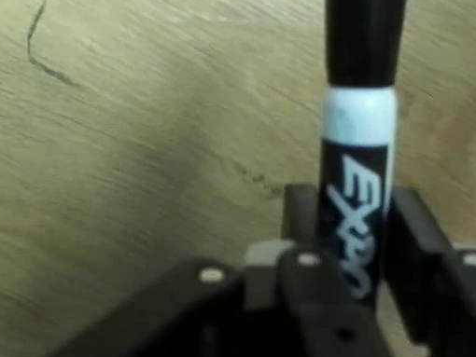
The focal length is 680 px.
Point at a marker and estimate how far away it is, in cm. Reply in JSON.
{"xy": [364, 37], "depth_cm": 15.4}
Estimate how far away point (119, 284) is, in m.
0.354
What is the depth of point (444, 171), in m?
0.327
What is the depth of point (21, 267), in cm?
35.1
